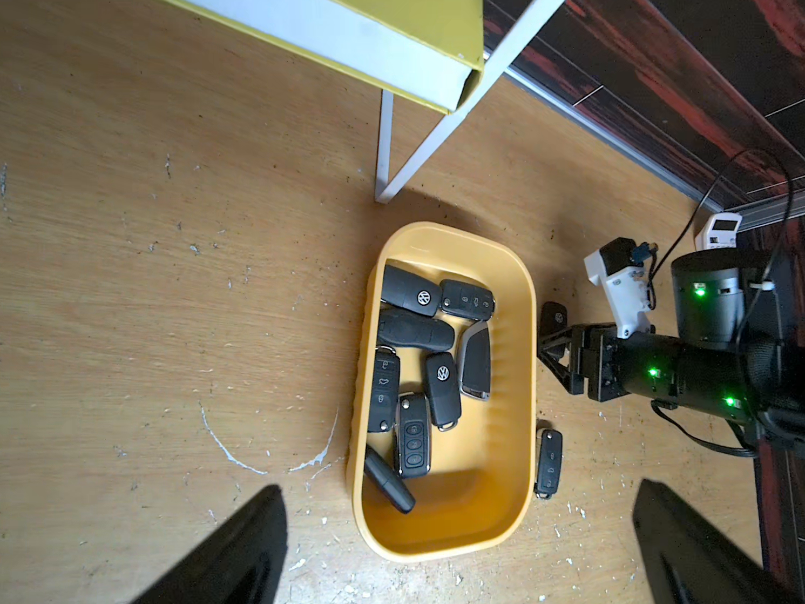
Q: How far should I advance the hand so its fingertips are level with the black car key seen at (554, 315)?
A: 0.335 meters.
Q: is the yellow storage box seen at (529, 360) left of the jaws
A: No.
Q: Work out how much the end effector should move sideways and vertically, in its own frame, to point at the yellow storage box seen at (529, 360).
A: Right: 0.072 meters / down: 0.127 meters.
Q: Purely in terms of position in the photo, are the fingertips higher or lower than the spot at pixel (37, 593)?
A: Higher.
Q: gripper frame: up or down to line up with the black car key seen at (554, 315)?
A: Down.
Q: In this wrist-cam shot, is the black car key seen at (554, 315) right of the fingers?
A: Yes.
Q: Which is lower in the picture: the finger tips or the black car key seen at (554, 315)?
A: The finger tips.
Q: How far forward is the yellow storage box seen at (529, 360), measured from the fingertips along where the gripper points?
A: 0.229 meters.
